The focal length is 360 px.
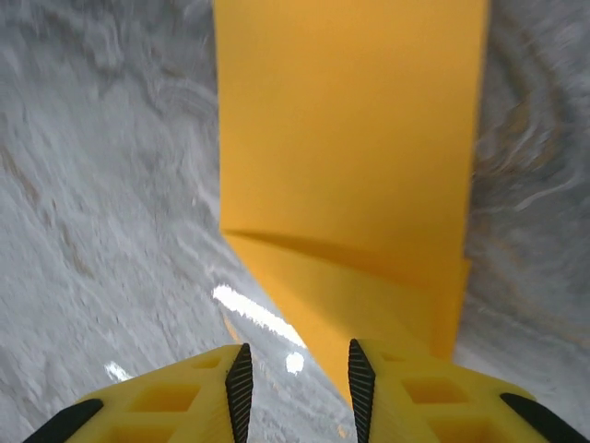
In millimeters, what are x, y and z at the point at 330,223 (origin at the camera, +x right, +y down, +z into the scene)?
(13, 1, 133)

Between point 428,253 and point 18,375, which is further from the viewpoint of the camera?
point 18,375

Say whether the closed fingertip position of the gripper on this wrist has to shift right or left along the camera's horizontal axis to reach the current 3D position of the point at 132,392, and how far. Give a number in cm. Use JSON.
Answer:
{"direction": "left", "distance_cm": 3.2}

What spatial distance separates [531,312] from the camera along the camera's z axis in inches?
4.46

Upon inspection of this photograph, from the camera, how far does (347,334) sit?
5.26 inches

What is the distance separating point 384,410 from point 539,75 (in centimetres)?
10.8

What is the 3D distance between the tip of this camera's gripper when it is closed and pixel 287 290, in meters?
0.049

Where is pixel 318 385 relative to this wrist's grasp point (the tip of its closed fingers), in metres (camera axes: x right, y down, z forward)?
(0.008, 0.029, 0.048)

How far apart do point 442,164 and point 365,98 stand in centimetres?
3.5

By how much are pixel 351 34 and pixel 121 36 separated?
0.110 metres

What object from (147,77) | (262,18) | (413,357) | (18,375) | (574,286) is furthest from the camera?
(18,375)

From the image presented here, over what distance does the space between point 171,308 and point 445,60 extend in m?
0.148

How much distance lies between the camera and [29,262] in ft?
0.648

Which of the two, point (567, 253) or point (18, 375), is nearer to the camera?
point (567, 253)

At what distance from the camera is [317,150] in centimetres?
13.3

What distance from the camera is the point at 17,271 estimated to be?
20.2cm

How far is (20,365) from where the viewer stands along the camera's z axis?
206 mm

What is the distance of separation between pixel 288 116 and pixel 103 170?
99 mm

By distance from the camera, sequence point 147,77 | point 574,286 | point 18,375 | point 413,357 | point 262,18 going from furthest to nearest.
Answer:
point 18,375 → point 147,77 → point 262,18 → point 574,286 → point 413,357

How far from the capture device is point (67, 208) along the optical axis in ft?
0.604

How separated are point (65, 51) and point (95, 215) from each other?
3.27 inches

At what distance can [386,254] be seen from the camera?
12.6cm

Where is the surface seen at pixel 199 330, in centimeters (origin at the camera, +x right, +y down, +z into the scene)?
(-4.3, 4.8, 15.9)

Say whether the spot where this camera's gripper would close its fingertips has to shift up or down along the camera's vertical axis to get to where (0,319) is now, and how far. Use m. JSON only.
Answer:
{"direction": "down", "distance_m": 0.022}

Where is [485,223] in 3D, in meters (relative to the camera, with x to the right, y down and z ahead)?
(0.061, 0.001, 0.116)

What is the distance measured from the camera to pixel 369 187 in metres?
0.127

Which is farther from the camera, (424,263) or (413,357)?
(424,263)
